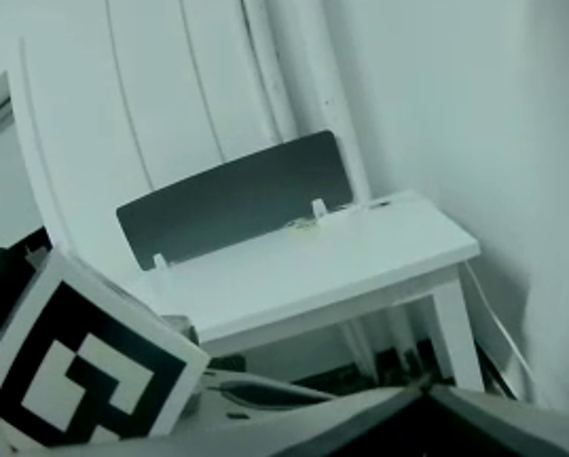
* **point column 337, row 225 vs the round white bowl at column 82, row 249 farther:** no round white bowl in view
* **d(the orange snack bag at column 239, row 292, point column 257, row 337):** no orange snack bag in this image
